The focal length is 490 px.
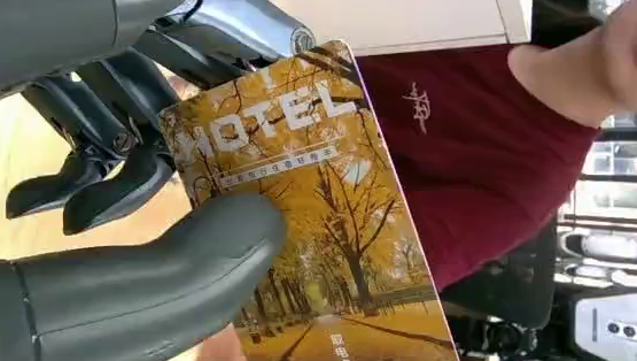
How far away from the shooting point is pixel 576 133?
0.53m

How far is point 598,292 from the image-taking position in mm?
1595

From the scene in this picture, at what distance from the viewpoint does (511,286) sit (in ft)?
2.50

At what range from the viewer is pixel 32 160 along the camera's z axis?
27.4 cm

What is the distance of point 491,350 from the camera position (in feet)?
5.64

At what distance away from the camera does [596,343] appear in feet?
5.10

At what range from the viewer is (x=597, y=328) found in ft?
5.12

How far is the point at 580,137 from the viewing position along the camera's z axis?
0.54 meters

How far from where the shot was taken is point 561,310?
1639 millimetres
